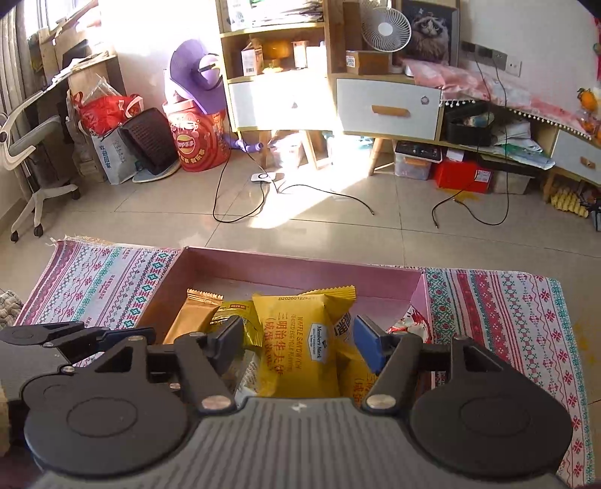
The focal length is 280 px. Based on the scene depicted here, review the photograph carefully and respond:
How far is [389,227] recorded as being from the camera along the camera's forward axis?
2.811 feet

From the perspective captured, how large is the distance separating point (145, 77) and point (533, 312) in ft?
5.698

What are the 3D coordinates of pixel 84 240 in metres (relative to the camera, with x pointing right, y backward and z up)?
(-0.374, -0.385, 0.028)

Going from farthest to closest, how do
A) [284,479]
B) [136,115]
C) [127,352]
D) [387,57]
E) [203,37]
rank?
1. [136,115]
2. [203,37]
3. [387,57]
4. [127,352]
5. [284,479]

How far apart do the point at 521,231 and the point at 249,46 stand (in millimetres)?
1224

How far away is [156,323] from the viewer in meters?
0.246

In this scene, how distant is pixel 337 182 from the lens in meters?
1.048

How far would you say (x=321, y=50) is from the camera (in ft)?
2.667

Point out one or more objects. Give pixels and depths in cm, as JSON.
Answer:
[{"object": "yellow waffle-sandwich packet", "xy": [300, 338], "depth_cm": 14.9}]

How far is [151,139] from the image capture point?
1141mm

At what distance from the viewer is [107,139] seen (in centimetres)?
104.9

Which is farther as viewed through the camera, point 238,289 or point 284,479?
point 238,289

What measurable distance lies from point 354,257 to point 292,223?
0.240 meters

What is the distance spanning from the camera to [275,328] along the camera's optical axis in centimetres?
15.6

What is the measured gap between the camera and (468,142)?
0.825 m

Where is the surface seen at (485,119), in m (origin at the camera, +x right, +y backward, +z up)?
(0.651, -0.726, 0.476)

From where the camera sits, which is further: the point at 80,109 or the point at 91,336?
the point at 80,109

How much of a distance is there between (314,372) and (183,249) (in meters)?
0.214
